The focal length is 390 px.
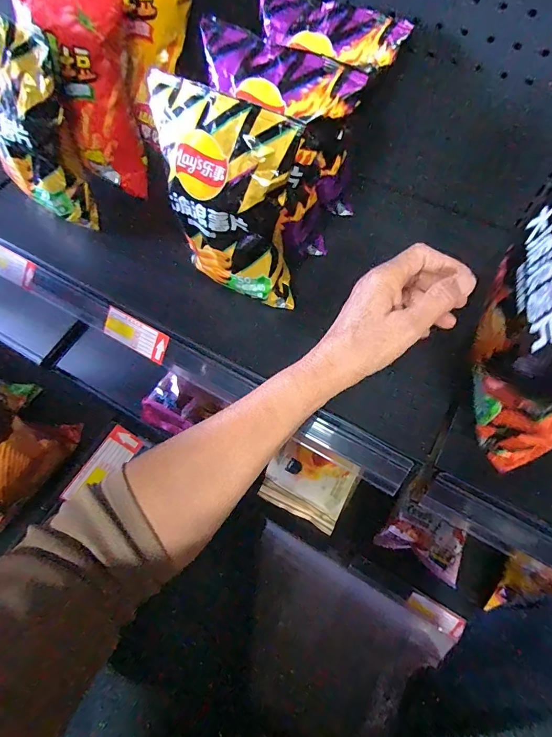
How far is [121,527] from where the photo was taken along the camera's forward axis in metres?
0.271

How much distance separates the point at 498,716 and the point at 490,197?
51.2 cm

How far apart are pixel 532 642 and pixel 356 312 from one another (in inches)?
12.59

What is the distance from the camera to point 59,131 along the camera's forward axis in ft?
1.461

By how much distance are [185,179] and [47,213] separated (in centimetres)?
31.2

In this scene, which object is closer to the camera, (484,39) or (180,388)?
(484,39)

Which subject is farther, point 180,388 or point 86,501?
point 180,388

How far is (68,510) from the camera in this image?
0.893ft

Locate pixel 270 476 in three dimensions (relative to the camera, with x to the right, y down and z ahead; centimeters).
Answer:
(-0.9, 18.2, 65.6)

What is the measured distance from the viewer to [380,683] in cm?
50.0

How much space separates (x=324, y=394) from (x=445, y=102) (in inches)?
14.31

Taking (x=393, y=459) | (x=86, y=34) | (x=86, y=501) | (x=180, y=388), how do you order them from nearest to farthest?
(x=86, y=501), (x=86, y=34), (x=393, y=459), (x=180, y=388)

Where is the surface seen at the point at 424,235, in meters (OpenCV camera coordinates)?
(0.198, -0.176, 0.528)

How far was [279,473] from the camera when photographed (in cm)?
65.3

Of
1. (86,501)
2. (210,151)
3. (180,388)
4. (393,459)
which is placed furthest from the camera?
(180,388)

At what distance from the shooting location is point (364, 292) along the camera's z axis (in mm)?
314

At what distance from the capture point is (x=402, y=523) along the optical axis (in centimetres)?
62.8

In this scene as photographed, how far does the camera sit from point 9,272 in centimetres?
57.1

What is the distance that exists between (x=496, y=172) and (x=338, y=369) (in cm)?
33.9

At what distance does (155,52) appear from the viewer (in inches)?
19.14

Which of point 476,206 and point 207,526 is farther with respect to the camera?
point 476,206

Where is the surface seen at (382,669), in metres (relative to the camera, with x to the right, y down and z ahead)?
(0.141, 0.400, 0.518)

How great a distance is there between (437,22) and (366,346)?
0.343 m
